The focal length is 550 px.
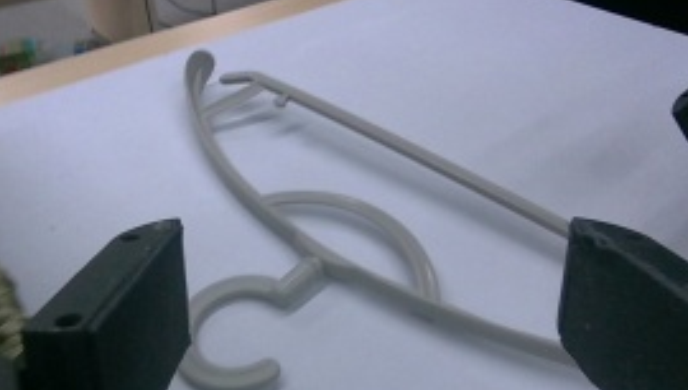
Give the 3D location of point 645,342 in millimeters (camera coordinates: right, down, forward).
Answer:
(43, 21, 79)

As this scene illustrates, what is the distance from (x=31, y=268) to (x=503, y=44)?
0.430 meters

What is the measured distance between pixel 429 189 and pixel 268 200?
9.9 cm

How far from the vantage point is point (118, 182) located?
33.7cm

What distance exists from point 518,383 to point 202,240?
0.174 metres

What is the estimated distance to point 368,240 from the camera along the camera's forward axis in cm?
30.4

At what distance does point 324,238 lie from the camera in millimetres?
304

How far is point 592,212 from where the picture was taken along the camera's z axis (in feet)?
1.087

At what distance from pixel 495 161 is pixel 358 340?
0.176m

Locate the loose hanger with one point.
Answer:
(327,215)

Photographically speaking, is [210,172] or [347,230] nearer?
[347,230]

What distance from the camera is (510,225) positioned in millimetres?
320

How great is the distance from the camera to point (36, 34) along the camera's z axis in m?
1.949

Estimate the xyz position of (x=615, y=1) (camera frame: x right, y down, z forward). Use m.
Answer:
(0.467, -0.333, 0.967)

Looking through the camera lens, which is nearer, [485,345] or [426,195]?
[485,345]

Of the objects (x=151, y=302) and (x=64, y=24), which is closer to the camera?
(x=151, y=302)

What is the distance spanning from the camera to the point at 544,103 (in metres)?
0.435

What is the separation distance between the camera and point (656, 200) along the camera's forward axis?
0.344m
